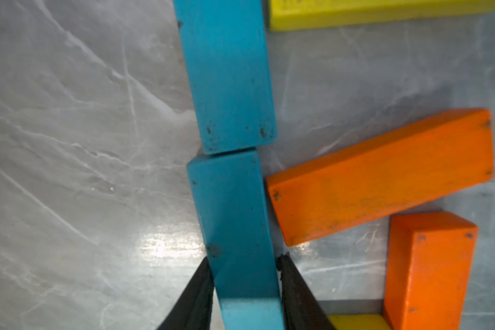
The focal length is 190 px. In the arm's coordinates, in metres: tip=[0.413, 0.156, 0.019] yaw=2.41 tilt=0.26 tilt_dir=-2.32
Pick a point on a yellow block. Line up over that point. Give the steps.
Yellow block: pixel (293, 14)
Where the gripper would land: (249, 267)
Gap right in the picture ≈ 0.014 m
Gap up in the picture ≈ 0.101 m
Picture right, in the arm's axes = (cos(yaw), sin(yaw)) = (cos(2.41), sin(2.41)) = (-0.744, 0.668)
Picture up, in the arm's axes = (-sin(yaw), cos(yaw)) = (-0.668, -0.744)
Move = gap right × picture right + gap up × picture up = 0.014 × (-0.744, 0.668) + 0.101 × (-0.668, -0.744) = (-0.078, -0.066) m
New position = tip + move = (0.413, 0.156) + (-0.078, -0.066) = (0.335, 0.090) m
Length of the move = √((-0.078)² + (-0.066)²) = 0.102 m
Lined up before the move (within 0.02 m)? 0.102 ≥ 0.02, so no
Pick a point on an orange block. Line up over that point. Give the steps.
Orange block: pixel (434, 157)
Where the gripper would land: (249, 267)
Gap right in the picture ≈ 0.074 m
Gap up in the picture ≈ 0.055 m
Picture right, in the arm's axes = (cos(yaw), sin(yaw)) = (cos(2.41), sin(2.41)) = (-0.744, 0.668)
Picture up, in the arm's axes = (-sin(yaw), cos(yaw)) = (-0.668, -0.744)
Move = gap right × picture right + gap up × picture up = 0.074 × (-0.744, 0.668) + 0.055 × (-0.668, -0.744) = (-0.092, 0.009) m
New position = tip + move = (0.413, 0.156) + (-0.092, 0.009) = (0.321, 0.165) m
Length of the move = √((-0.092)² + 0.009²) = 0.092 m
Lined up before the move (within 0.02 m)? 0.092 ≥ 0.02, so no
